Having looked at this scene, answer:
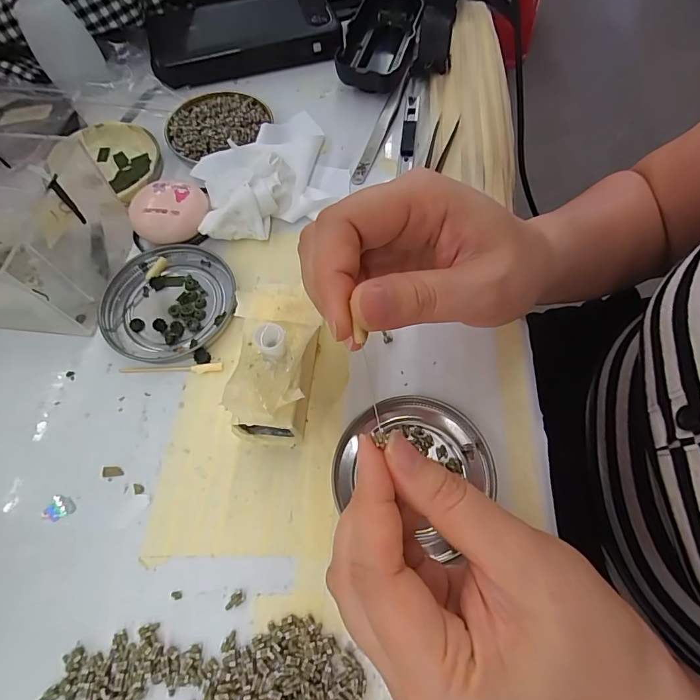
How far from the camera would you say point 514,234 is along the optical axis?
173 millimetres

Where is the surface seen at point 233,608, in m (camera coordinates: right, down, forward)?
(-0.053, 0.119, 0.203)

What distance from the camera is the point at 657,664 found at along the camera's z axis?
5.71 inches

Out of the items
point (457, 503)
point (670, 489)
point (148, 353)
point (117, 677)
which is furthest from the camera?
point (148, 353)

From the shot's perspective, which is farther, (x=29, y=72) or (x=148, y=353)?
(x=29, y=72)

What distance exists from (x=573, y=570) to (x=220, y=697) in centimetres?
15.4

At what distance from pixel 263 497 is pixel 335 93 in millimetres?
314

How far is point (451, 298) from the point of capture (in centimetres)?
15.5

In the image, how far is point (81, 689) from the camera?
0.191 meters

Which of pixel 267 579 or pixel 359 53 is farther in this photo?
pixel 359 53

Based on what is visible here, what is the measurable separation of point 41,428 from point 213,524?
112mm

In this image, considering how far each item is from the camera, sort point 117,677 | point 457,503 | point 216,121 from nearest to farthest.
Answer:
point 457,503
point 117,677
point 216,121

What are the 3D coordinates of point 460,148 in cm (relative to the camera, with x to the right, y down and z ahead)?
(8.1, -14.8, 30.4)

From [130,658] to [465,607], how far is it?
0.152 meters

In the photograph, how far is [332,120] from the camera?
329mm

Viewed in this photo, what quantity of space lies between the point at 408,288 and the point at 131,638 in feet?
0.648

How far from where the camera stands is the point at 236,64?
346mm

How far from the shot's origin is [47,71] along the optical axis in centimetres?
33.8

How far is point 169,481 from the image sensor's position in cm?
22.7

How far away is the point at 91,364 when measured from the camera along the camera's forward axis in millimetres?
257

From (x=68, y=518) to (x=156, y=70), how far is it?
33.1 centimetres

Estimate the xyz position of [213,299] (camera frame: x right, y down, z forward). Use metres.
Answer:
(-0.085, -0.032, 0.270)

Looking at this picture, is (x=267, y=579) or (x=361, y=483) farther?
(x=267, y=579)
